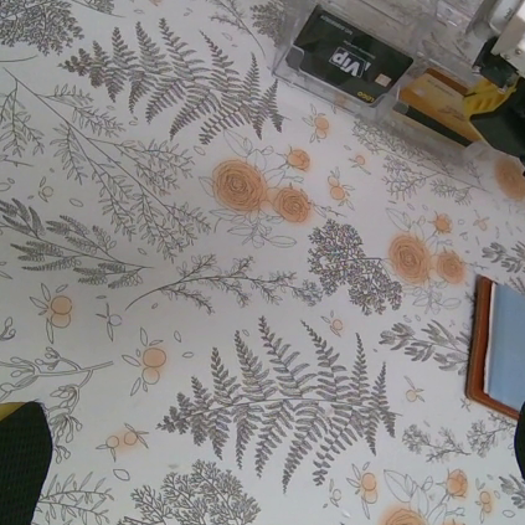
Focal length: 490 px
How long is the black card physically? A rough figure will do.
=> Roughly 0.09 m
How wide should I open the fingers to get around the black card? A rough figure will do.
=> Roughly 0.05 m
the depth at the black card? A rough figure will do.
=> Roughly 0.38 m
